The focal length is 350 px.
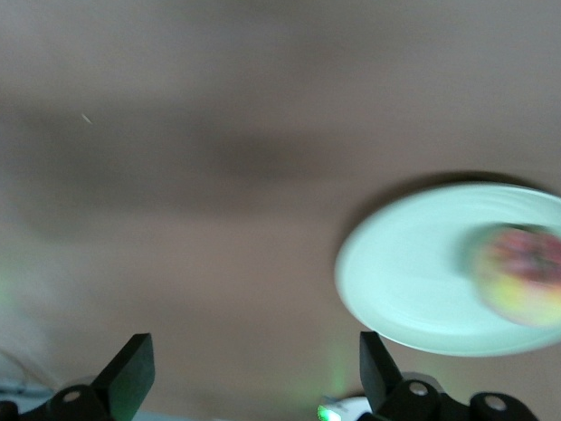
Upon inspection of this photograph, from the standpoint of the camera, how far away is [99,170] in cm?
35.7

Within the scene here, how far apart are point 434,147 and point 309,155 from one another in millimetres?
98

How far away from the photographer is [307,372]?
20.50 inches

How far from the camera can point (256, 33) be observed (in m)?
0.245

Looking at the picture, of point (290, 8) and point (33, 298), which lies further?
point (33, 298)

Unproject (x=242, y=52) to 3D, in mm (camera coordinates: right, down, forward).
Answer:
(-27, -115, 255)

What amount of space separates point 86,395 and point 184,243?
300 millimetres

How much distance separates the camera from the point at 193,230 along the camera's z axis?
382mm

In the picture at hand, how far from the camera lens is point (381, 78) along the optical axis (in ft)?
0.804

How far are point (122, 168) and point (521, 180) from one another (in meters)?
0.355

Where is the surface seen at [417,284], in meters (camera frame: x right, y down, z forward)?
(0.137, 0.074, 0.349)

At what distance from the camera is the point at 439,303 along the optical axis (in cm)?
35.7

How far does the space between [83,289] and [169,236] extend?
215mm

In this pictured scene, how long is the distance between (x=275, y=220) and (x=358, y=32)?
7.21 inches

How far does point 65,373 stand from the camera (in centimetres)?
74.4

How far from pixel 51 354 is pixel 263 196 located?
64.7 centimetres

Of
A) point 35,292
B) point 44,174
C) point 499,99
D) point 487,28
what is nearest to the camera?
point 487,28

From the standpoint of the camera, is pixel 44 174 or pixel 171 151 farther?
pixel 44 174

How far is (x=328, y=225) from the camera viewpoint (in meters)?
0.338

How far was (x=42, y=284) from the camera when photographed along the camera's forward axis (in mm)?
524

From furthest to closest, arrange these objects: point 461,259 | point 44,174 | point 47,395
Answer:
point 47,395, point 44,174, point 461,259

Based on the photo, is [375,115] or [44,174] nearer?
[375,115]

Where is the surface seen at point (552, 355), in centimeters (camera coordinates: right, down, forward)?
(29.9, 15.9, 38.2)
